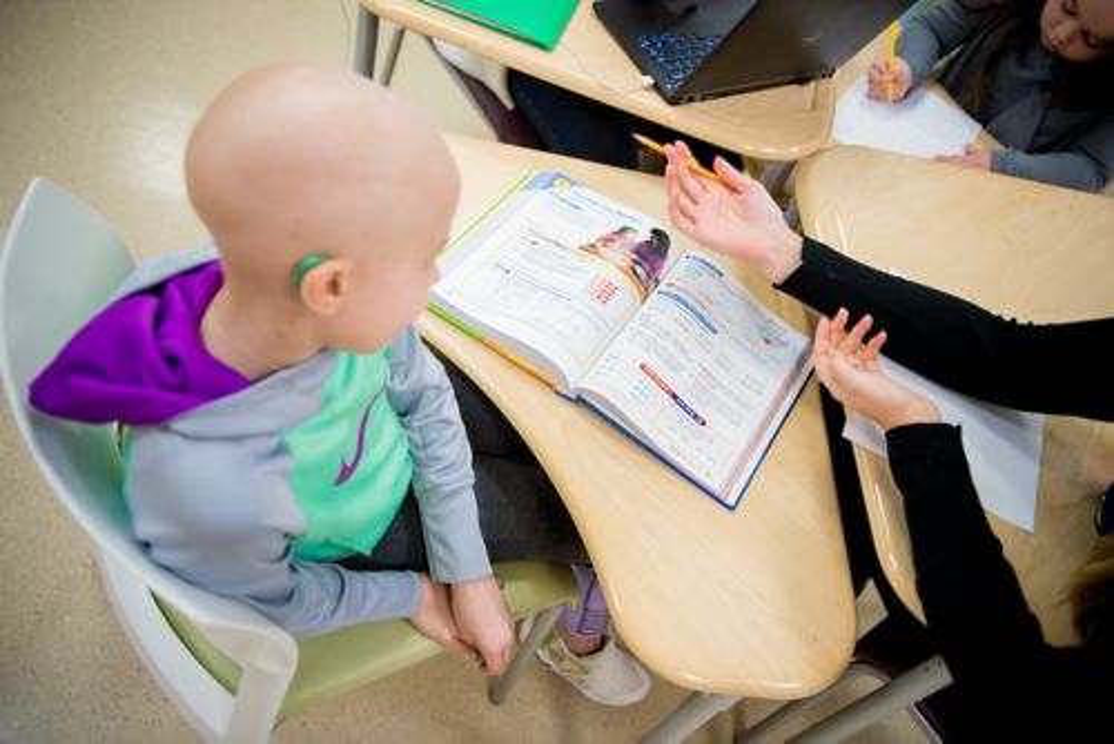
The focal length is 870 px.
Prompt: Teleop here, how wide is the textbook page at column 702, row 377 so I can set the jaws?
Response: 10 inches.

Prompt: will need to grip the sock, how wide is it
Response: 2 inches.

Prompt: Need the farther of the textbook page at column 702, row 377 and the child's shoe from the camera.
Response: The child's shoe.

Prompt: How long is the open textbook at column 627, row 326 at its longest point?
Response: 16 inches.

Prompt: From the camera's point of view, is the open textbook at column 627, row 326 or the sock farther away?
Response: The sock.

